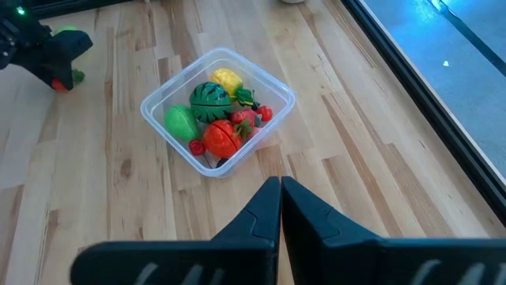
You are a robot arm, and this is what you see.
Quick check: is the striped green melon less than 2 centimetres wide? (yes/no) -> no
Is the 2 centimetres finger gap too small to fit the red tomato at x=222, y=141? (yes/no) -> yes
